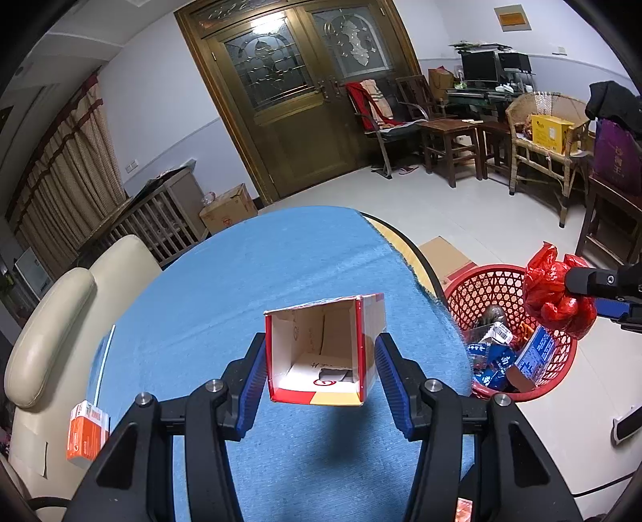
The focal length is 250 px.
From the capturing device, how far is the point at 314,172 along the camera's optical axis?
259.1 cm

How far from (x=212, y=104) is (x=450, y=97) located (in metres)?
2.423

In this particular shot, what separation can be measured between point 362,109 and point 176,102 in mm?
1919

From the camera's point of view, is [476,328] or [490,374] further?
[476,328]

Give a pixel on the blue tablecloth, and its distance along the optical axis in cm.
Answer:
(248, 289), 45.1 cm

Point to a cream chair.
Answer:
[56,305]

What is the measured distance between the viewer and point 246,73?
177.3 cm

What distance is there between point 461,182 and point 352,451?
2096 millimetres

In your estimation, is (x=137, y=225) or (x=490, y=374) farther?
(x=137, y=225)

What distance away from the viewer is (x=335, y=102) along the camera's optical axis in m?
2.123

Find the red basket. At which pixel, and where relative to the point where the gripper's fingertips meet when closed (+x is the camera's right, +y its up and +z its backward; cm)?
(481, 281), offset (28.0, 2.3, -23.2)

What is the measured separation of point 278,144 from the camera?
231.8 cm

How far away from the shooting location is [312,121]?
222.4 cm

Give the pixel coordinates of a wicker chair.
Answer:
(541, 132)

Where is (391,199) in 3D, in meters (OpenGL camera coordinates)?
(0.567, 0.597, -1.842)

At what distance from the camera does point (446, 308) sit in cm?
27.1

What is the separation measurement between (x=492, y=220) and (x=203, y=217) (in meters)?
2.364

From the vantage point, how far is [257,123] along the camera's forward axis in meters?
2.136

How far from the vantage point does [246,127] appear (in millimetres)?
2131

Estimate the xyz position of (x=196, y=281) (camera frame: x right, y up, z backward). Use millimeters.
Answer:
(-306, -17, -555)

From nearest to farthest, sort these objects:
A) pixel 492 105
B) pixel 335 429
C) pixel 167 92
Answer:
1. pixel 335 429
2. pixel 492 105
3. pixel 167 92
